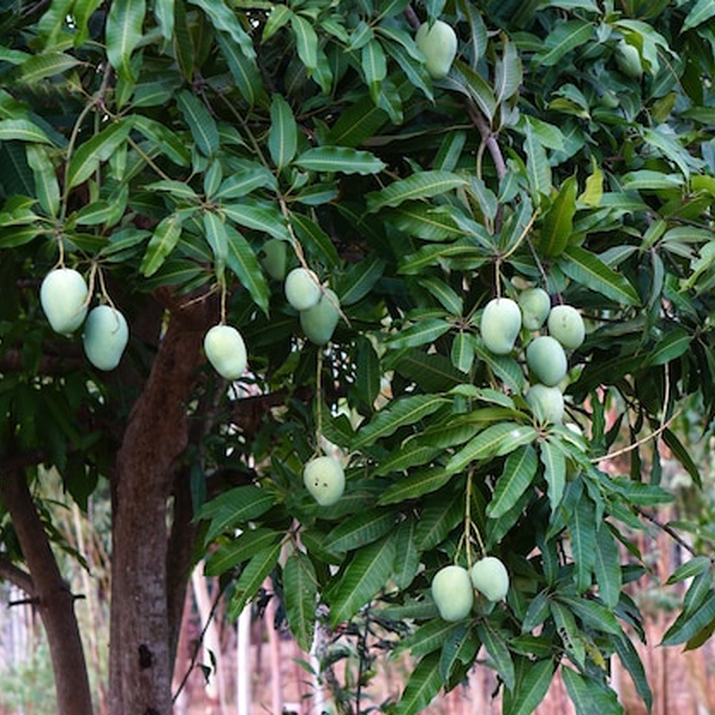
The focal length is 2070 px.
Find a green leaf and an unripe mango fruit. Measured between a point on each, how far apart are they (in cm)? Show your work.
Green leaf: at (415, 189), depth ≈ 311.7 cm
Unripe mango fruit: at (64, 299), depth ≈ 292.0 cm
Offset across the image ≈ 52.1 cm
Depth offset = 311.7 − 292.0 = 19.7 cm
Total distance = √(offset across the image² + depth offset²) = √(52.1² + 19.7²) = 55.7 cm
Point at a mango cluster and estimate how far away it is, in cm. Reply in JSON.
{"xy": [537, 347], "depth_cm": 305.2}
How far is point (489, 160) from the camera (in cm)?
325.9
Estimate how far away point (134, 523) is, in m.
4.310
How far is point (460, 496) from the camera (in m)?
3.087
